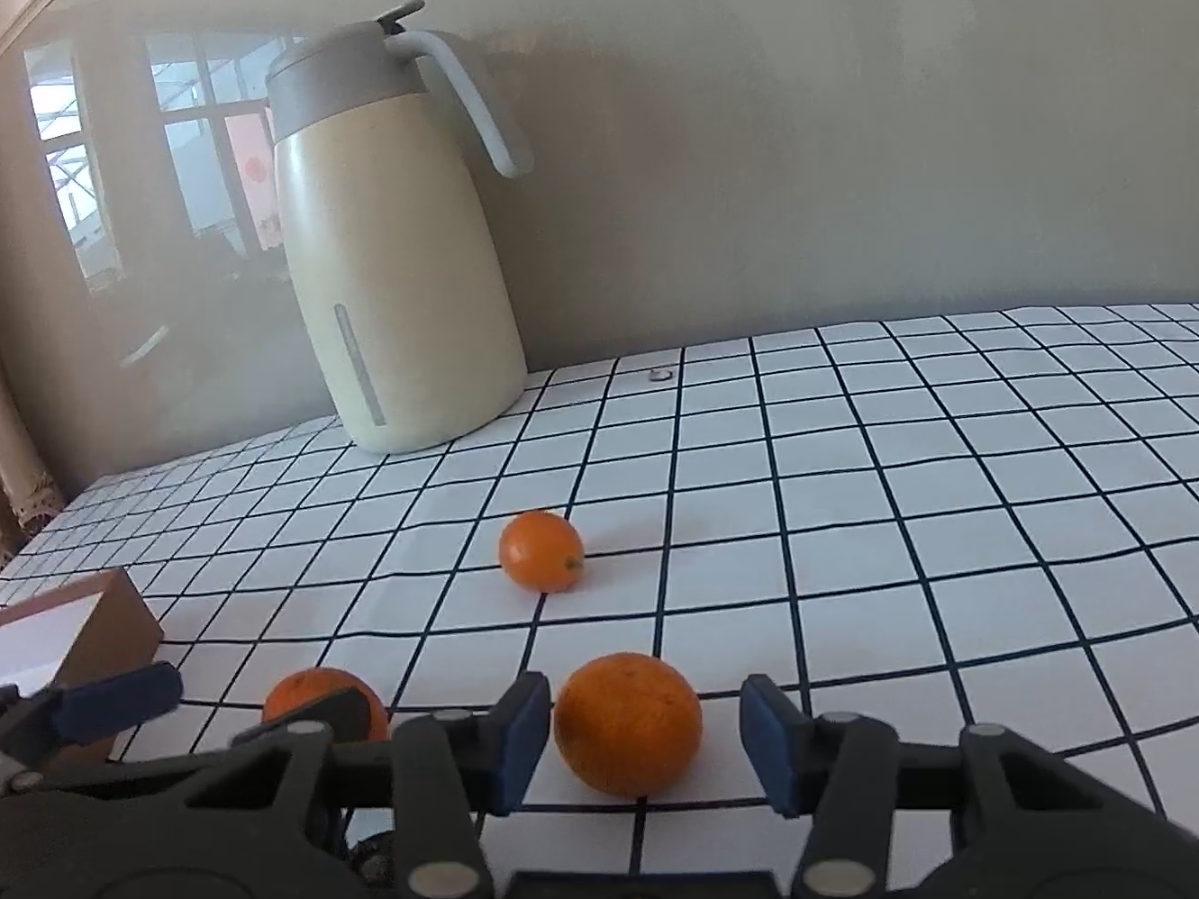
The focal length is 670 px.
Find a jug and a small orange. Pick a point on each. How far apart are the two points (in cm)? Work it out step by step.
Jug: pixel (402, 297), depth: about 35.0 cm
Small orange: pixel (627, 715), depth: about 16.2 cm
Offset across the image: about 22.3 cm
Depth offset = 35.0 - 16.2 = 18.8 cm
Total distance = sqrt(offset across the image^2 + depth offset^2) = sqrt(22.3^2 + 18.8^2) = 29.2 cm
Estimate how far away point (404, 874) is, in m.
0.06
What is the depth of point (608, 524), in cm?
29.1
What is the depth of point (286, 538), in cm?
34.7
